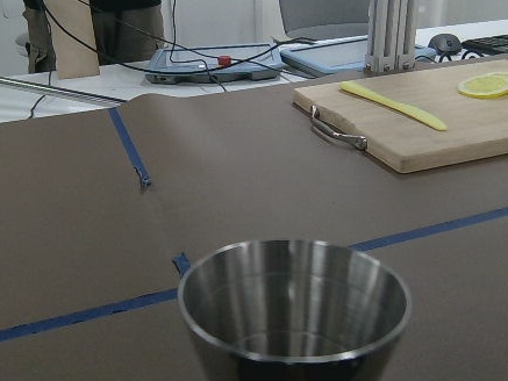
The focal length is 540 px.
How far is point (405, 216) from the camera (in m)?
0.413
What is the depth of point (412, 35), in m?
0.746
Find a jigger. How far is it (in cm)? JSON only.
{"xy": [297, 322], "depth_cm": 21.6}
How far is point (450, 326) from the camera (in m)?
0.302
